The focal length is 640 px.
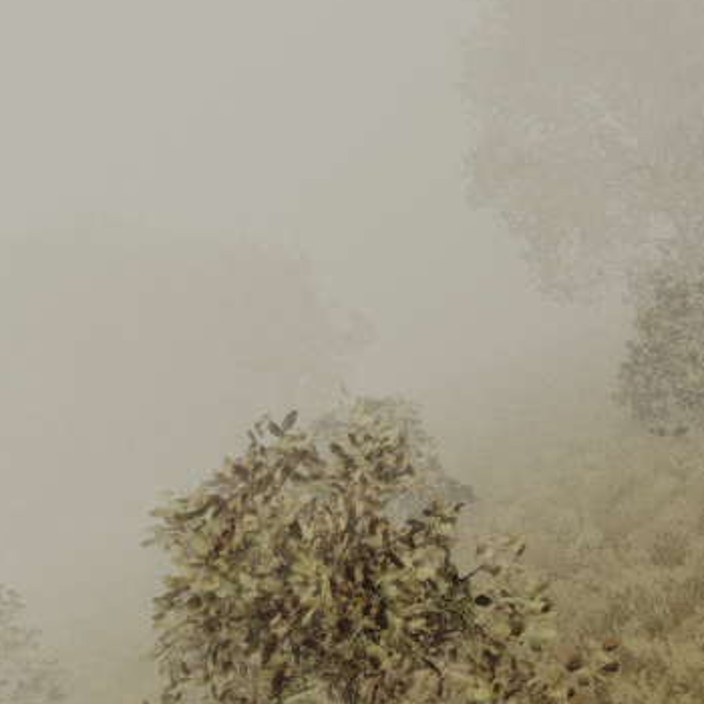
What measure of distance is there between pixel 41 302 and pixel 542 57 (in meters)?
27.1

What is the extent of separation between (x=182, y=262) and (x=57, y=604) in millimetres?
21125

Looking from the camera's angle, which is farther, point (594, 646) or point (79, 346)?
point (79, 346)

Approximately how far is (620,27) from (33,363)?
3424 centimetres

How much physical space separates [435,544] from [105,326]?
108 ft

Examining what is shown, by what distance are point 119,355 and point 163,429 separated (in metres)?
5.36

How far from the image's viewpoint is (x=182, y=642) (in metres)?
5.24

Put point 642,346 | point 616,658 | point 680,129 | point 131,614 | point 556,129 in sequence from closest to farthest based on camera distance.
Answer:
point 616,658
point 642,346
point 131,614
point 680,129
point 556,129

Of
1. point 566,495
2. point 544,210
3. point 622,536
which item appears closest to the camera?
point 622,536

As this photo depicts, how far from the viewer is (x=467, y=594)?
407 cm

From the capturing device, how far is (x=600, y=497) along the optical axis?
35.9 feet

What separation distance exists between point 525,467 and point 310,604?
1284 centimetres

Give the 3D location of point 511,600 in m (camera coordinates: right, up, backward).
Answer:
(1.23, -1.87, -4.66)

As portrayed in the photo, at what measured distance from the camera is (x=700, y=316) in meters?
12.1

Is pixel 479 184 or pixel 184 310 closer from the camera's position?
pixel 479 184

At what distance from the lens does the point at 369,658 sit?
4873 millimetres

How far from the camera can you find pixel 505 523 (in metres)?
11.9

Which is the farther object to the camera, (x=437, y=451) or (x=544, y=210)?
(x=544, y=210)
